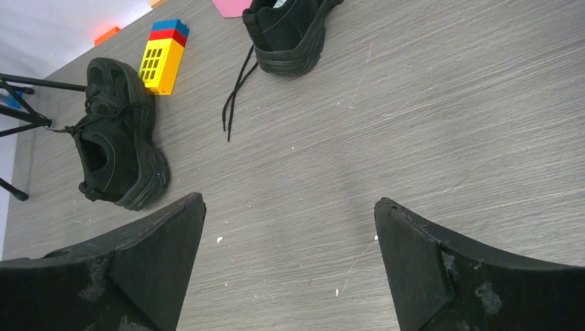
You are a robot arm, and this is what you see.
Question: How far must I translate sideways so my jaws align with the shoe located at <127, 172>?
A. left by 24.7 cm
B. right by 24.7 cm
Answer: A

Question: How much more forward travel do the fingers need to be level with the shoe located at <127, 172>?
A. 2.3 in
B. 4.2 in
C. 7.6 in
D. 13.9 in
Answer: C

